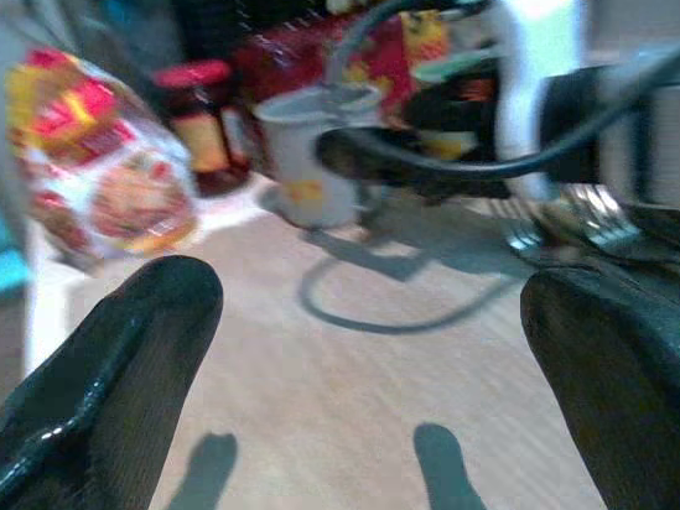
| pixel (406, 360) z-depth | 20.9 cm. |
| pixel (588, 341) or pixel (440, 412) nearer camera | Pixel (588, 341). |
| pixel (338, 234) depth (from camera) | 32.2 cm. |
